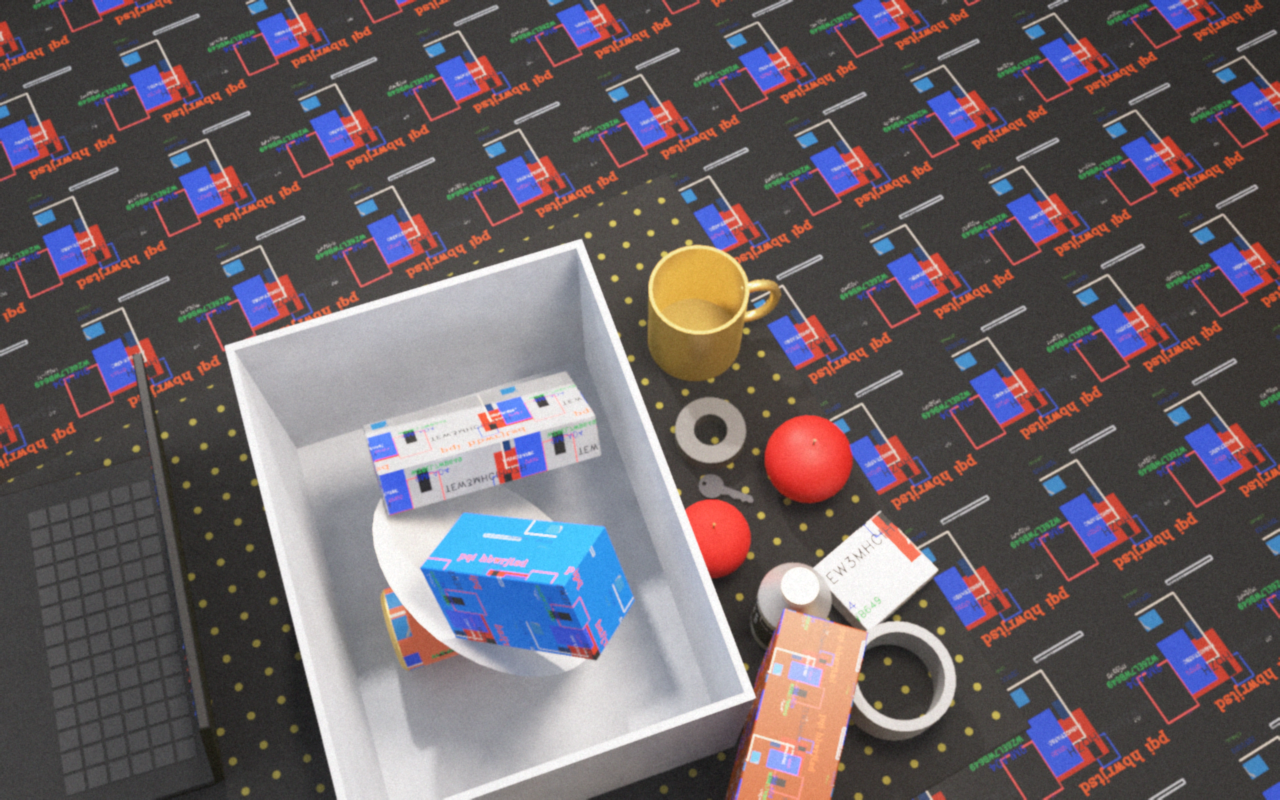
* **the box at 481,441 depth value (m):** 1.1
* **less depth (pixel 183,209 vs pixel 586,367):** pixel 586,367
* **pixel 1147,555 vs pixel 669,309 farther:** pixel 1147,555
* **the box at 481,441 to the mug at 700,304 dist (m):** 0.3
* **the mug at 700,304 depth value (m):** 1.3
